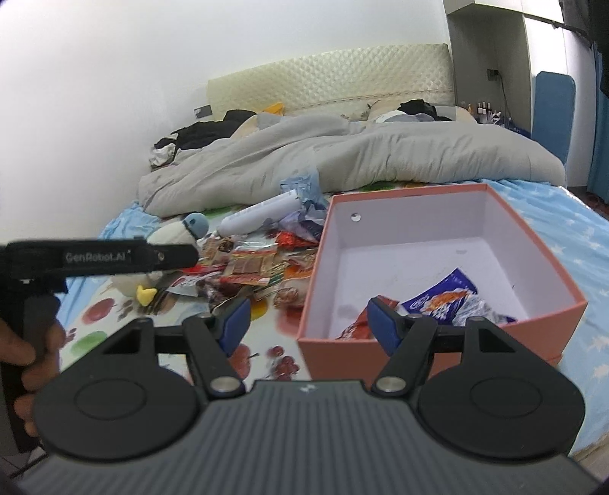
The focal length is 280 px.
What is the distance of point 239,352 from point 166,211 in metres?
0.702

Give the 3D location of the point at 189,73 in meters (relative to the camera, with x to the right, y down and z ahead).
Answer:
(-0.976, -1.325, 1.881)

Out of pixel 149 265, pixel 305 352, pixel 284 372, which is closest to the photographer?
pixel 149 265

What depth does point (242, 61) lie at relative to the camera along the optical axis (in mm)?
1807

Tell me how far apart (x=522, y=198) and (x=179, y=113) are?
7.970 ft

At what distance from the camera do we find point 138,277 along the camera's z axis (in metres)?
0.485

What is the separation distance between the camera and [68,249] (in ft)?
0.324

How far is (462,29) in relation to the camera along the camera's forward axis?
53.82 inches

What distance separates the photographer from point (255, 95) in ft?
6.057

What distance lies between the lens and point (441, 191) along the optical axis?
1.553 ft

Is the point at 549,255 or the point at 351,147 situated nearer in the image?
the point at 549,255

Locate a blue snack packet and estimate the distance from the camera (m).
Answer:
(445,301), 0.360 m

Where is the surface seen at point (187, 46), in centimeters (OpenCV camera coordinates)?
(-98.5, -153.6, 175.7)

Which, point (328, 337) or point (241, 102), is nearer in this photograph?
point (328, 337)

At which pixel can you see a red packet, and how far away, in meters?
[354,328], 0.368 meters

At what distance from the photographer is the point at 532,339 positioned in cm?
19.4

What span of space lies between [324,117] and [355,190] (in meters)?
0.382

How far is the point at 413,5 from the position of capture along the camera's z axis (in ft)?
4.604

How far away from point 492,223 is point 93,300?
0.907m
